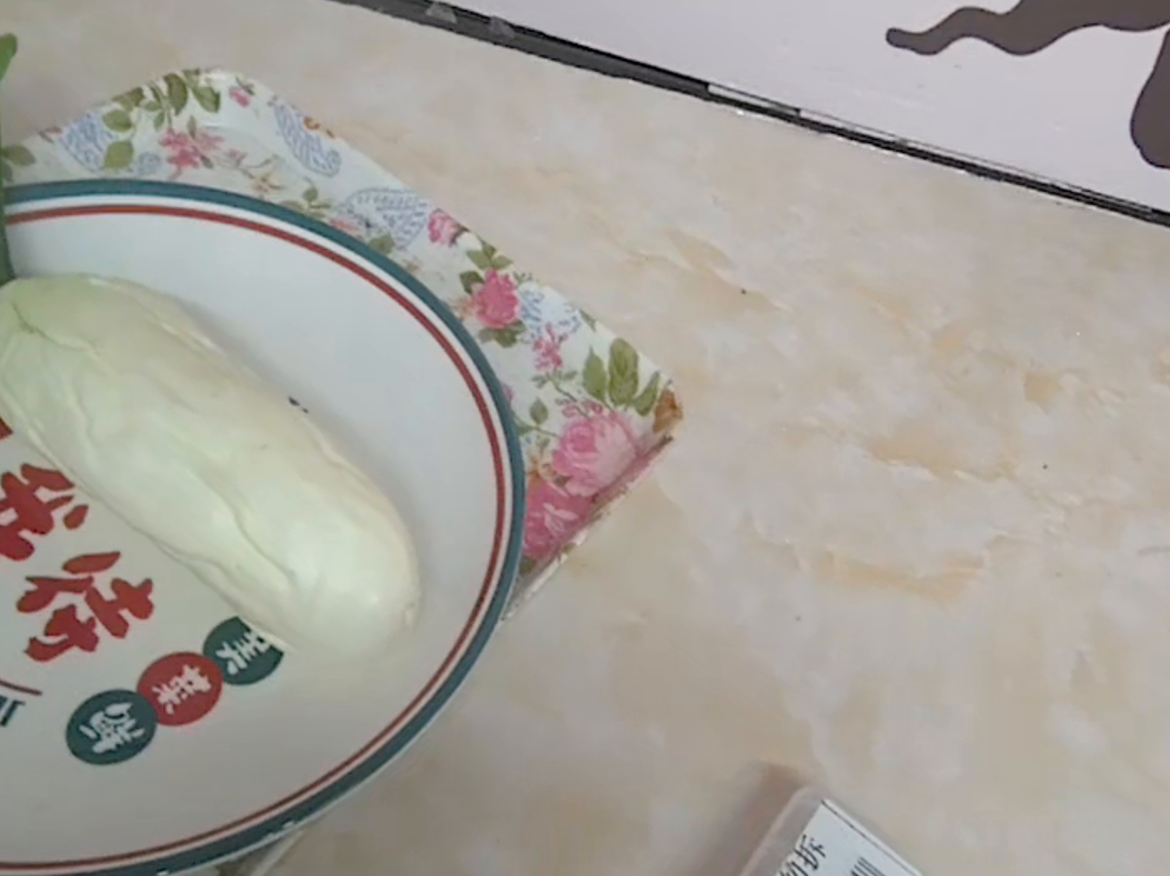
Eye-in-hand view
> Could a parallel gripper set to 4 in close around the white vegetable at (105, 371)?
Yes
